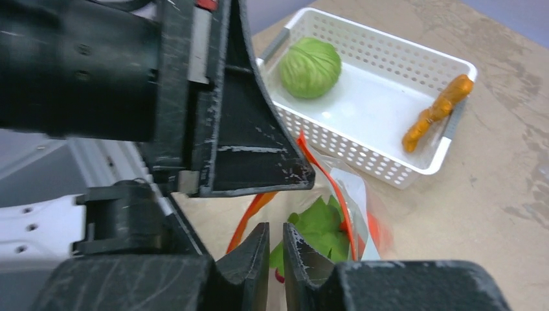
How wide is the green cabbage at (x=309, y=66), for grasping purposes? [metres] roughly 0.098m
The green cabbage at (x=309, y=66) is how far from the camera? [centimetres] 42.8cm or so.
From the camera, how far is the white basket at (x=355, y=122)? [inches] Looks like 18.5in.
